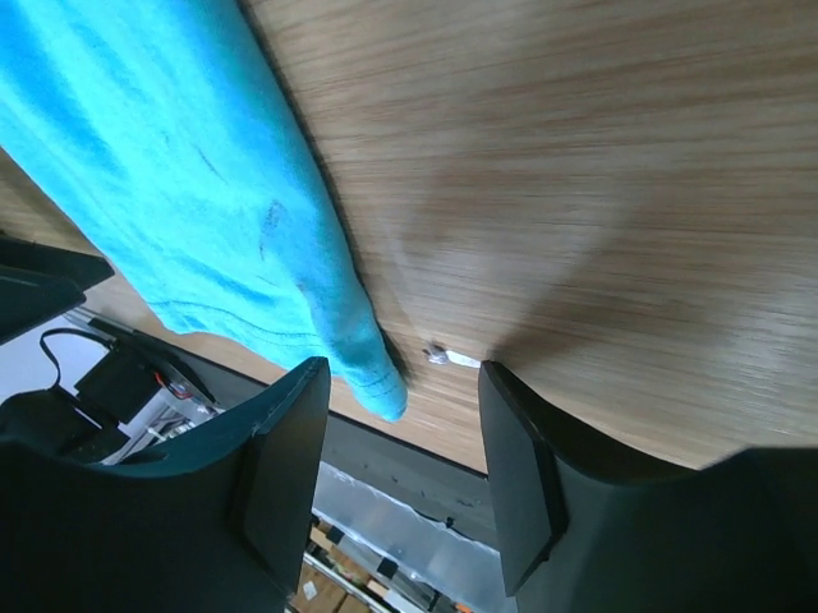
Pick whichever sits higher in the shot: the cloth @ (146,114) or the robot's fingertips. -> The cloth @ (146,114) is higher in the shot.
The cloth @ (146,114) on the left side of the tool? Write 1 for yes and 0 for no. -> 1
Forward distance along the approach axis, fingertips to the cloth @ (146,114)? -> That'd be 0.047 metres.
